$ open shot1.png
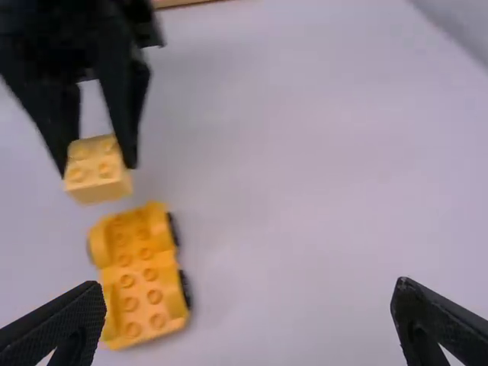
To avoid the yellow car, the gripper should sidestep right.
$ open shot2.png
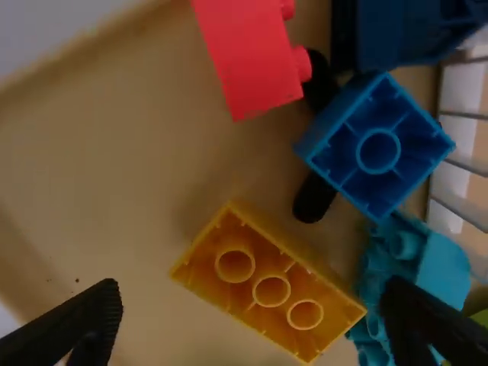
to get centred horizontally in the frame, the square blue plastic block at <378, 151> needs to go left.
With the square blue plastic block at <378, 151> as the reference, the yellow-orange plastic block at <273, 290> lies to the left in the picture.
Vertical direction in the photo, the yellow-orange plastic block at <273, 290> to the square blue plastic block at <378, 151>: up.
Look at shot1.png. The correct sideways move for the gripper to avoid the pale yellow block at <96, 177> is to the right.
